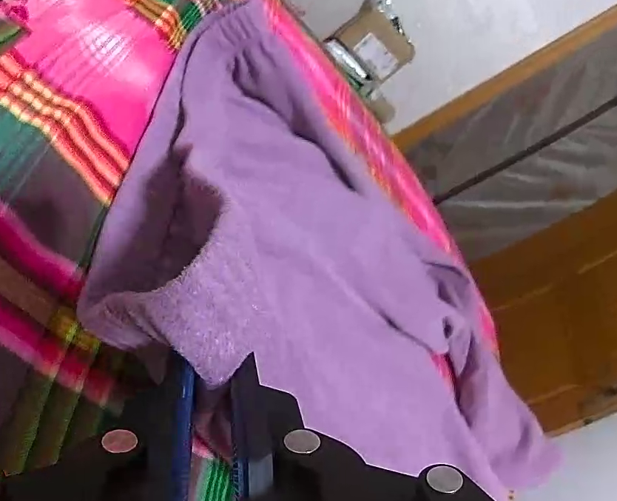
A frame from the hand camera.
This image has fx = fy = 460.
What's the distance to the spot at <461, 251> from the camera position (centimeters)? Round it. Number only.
210

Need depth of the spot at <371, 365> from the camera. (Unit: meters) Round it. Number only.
0.28

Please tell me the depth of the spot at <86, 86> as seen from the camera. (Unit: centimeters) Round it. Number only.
17

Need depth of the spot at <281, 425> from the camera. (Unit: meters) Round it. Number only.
0.09

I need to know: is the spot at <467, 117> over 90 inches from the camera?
No.

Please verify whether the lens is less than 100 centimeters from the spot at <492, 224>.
No.

